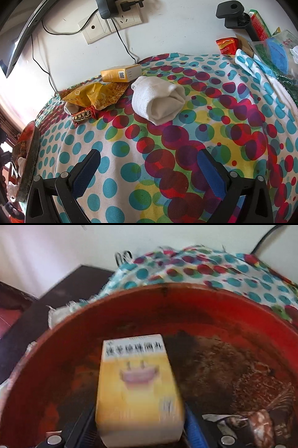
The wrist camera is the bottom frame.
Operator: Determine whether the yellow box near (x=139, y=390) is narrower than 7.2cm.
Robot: yes
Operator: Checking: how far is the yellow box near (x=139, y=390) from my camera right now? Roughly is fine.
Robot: About 11cm.
